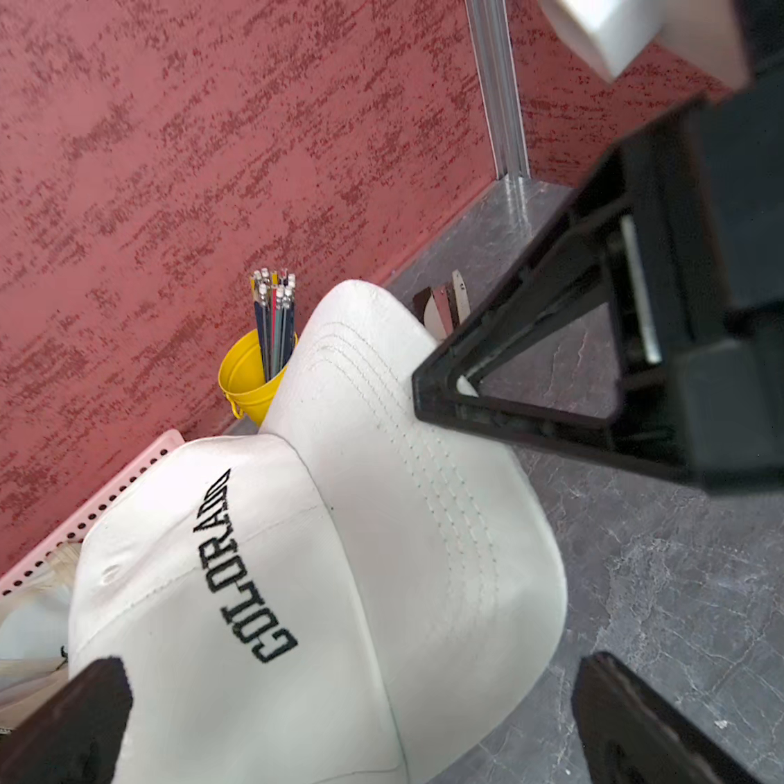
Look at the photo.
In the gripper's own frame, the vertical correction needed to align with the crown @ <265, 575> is 3.8cm down.
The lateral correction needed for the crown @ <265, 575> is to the left.
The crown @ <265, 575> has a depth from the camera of 17.0cm.
